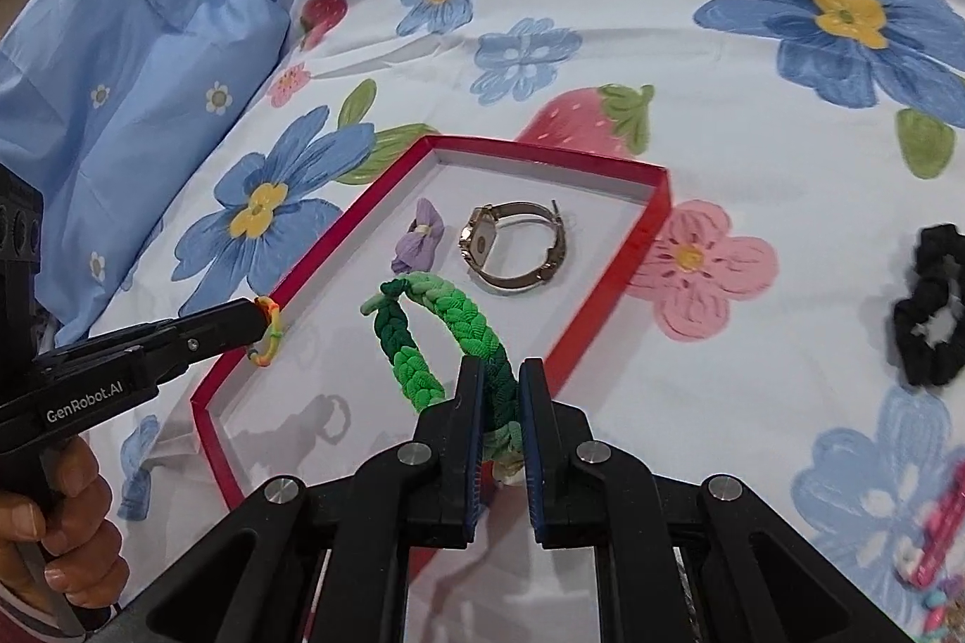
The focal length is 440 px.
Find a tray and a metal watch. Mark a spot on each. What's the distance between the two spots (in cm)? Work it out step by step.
Tray: at (329, 404), depth ≈ 23.7 cm
Metal watch: at (478, 236), depth ≈ 25.8 cm
Offset in the image plane ≈ 13.5 cm
Depth offset = 25.8 − 23.7 = 2.1 cm
Total distance = √(offset in the image plane² + depth offset²) = √(13.5² + 2.1²) = 13.7 cm
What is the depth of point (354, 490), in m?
0.06
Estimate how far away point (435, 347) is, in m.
0.23
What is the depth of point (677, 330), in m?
0.19
